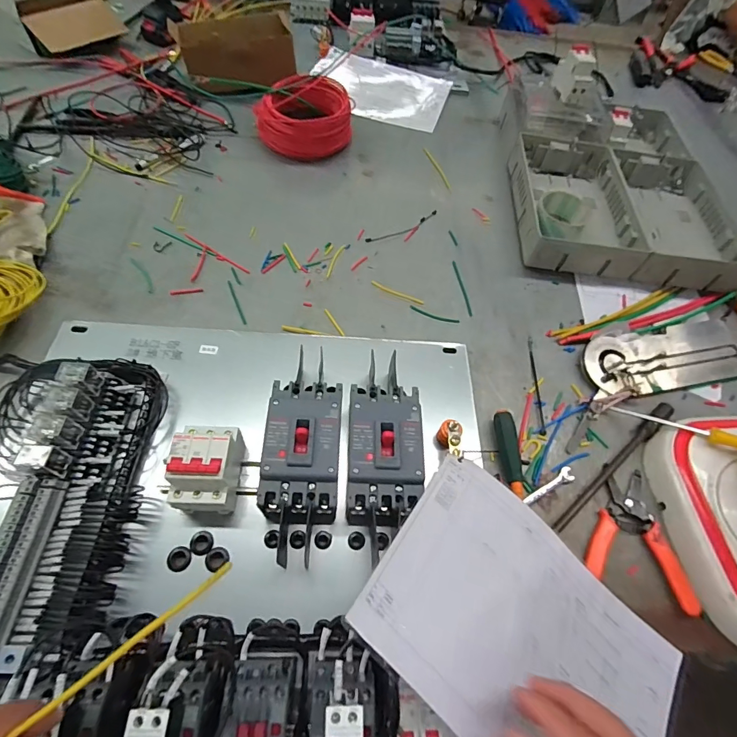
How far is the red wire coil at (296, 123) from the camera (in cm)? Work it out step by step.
Endpoints: (253, 113), (351, 113)
Physical size ≈ 18.7 cm
Size in the image = 351 - 253 = 98 px
Focal length ≈ 410 px
Depth = focal length × physical size / size in the image = 410 × 18.7 / 98 = 78.2 cm
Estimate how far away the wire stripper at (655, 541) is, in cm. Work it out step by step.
Endpoints: (633, 472), (699, 617)
Physical size ≈ 17.6 cm
Size in the image = √((699 - 633)² + (617 - 472)²) = 159 px
Depth = focal length × physical size / size in the image = 410 × 17.6 / 159 = 45.4 cm
